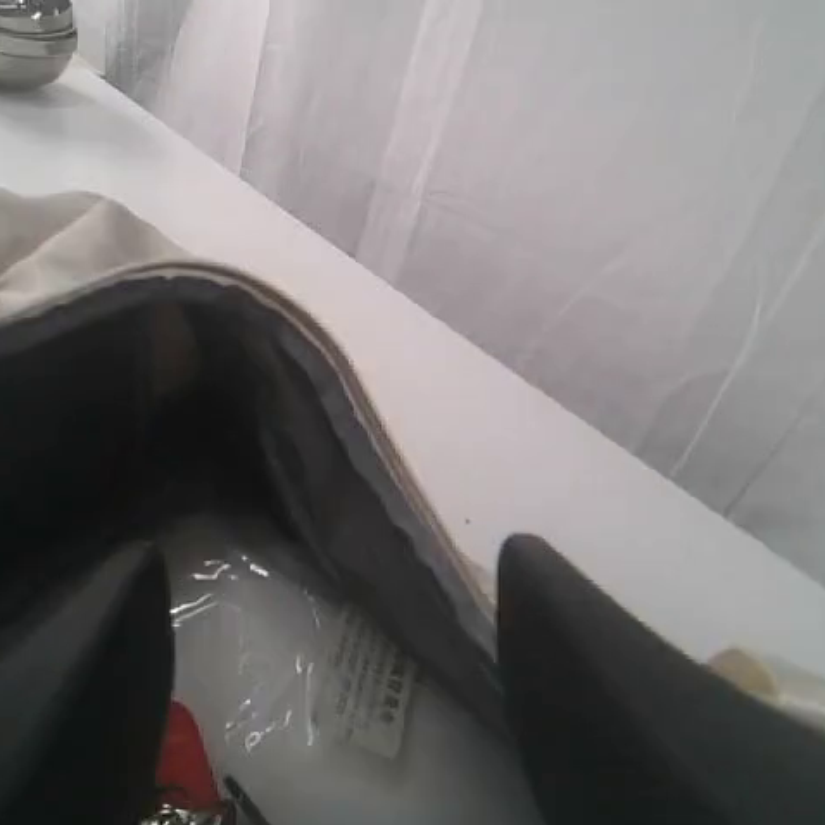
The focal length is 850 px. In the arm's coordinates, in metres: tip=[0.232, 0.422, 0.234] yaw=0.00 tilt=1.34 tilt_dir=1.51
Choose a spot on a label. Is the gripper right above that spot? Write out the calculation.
Label: pixel (366, 680)
Where the gripper would land: below the picture
Gap right in the picture ≈ 0.060 m
Gap up in the picture ≈ 0.110 m
Picture right, in the arm's axes = (cos(yaw), sin(yaw)) = (cos(0.00), sin(0.00)) = (1.000, 0.000)
Picture up, in the arm's axes = (-sin(yaw), cos(yaw)) = (0.000, 1.000)
Move = gap right * picture right + gap up * picture up = 0.060 * (1.000, 0.000) + 0.110 * (0.000, 1.000) = (0.060, 0.110) m
New position = tip + move = (0.232, 0.422) + (0.060, 0.110) = (0.292, 0.532) m
Length of the move = sqrt(0.060^2 + 0.110^2) = 0.125 m
Lined up (within 0.02 m)? 0.125 >= 0.02, so no
